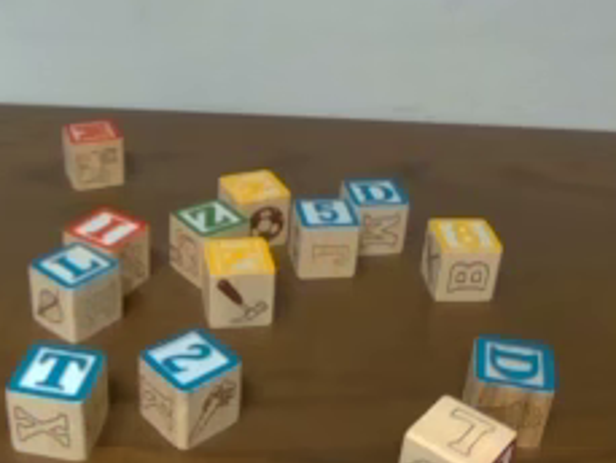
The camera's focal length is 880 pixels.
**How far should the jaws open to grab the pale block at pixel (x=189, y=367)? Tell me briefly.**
39 mm or so.

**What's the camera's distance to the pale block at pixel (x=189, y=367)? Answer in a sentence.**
The pale block at pixel (x=189, y=367) sits about 333 mm away.

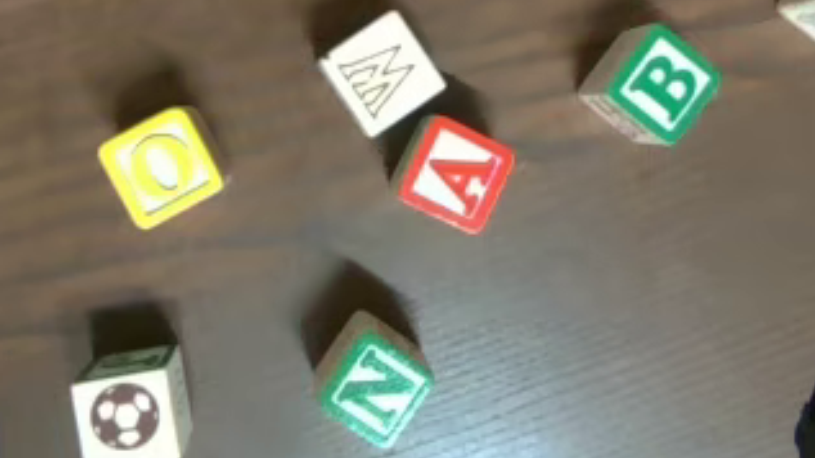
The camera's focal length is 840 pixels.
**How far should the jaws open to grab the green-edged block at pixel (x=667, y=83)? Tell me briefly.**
29 mm or so.

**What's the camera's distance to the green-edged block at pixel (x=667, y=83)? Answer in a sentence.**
The green-edged block at pixel (x=667, y=83) sits about 273 mm away.

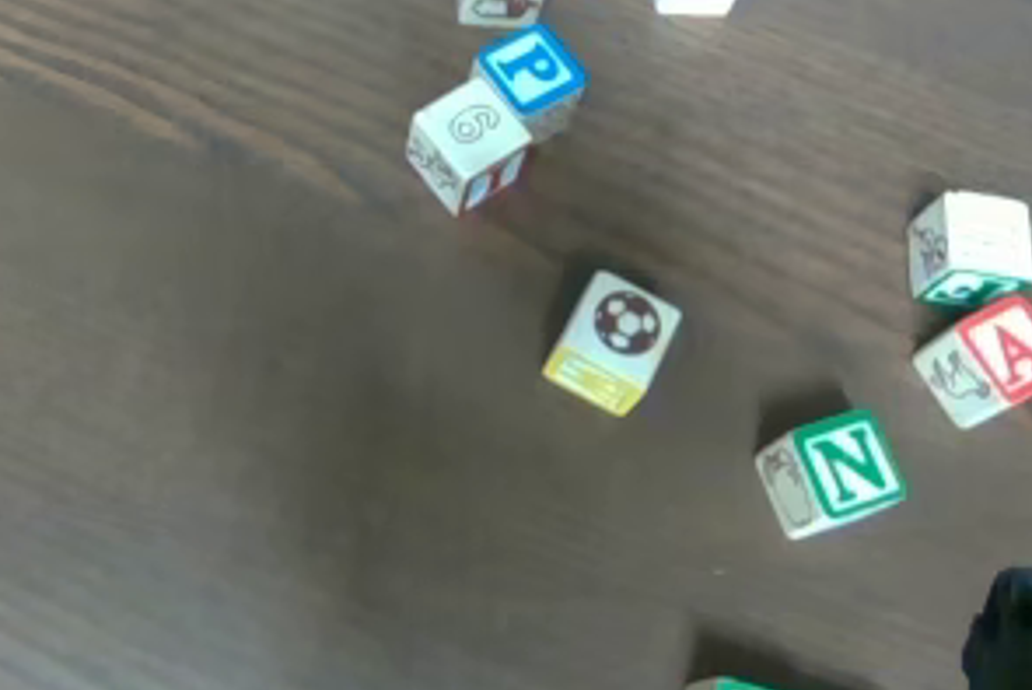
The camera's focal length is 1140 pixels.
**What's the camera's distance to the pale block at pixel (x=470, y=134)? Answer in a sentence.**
The pale block at pixel (x=470, y=134) sits about 381 mm away.

